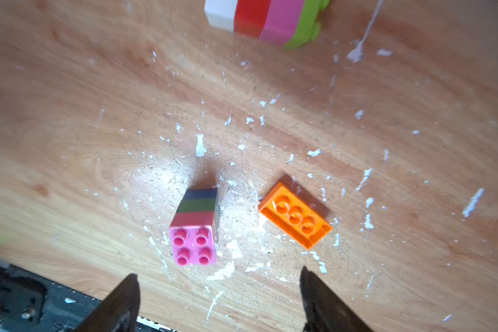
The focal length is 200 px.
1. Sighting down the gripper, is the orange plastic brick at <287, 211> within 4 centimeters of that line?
No.
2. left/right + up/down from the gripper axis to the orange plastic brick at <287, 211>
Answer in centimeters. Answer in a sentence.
The gripper should go 6.1 centimeters to the right and 2.8 centimeters down.
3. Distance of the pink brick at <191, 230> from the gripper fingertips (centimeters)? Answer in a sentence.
The distance from the fingertips to the pink brick at <191, 230> is 5.5 centimeters.
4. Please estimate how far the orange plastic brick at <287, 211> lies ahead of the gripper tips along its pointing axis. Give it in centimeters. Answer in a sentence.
Only counting the approach direction, the orange plastic brick at <287, 211> is forward of the fingertip plane by 8.8 centimeters.
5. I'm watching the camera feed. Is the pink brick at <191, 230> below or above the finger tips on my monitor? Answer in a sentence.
In the photo, the pink brick at <191, 230> is above the finger tips.
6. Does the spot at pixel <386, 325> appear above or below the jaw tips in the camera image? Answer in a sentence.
The spot at pixel <386, 325> appears below the jaw tips in the camera image.
